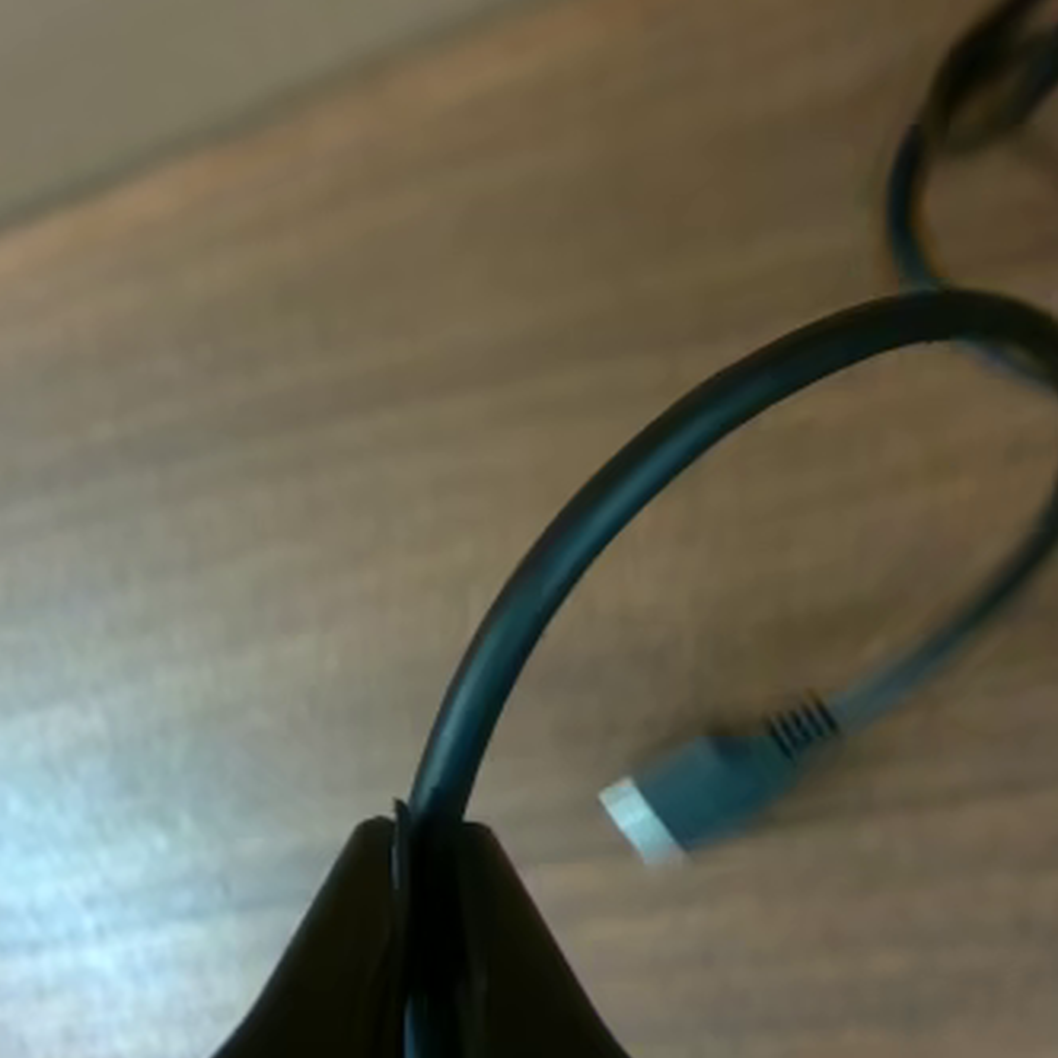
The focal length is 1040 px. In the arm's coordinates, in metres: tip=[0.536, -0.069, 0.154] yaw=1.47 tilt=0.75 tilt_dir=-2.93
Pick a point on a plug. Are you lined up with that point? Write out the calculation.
Plug: at (699, 795)
Where the gripper would land if lowered vertically: (623, 821)
Offset right in the image ≈ 0.018 m
Offset up in the image ≈ 0.007 m
Image right, in the arm's axes = (cos(yaw), sin(yaw)) = (cos(1.47), sin(1.47)) = (0.101, 0.995)
Image up, in the arm's axes = (-sin(yaw), cos(yaw)) = (-0.995, 0.101)
Move = offset right × image right + offset up × image up = 0.018 × (0.101, 0.995) + 0.007 × (-0.995, 0.101) = (-0.005, 0.019) m
Goal = tip + move = (0.536, -0.069) + (-0.005, 0.019) = (0.531, -0.050) m
Length of the move = √((-0.005)² + 0.019²) = 0.01965 m
Lined up (within 0.02 m)? 0.01965 < 0.02, so yes
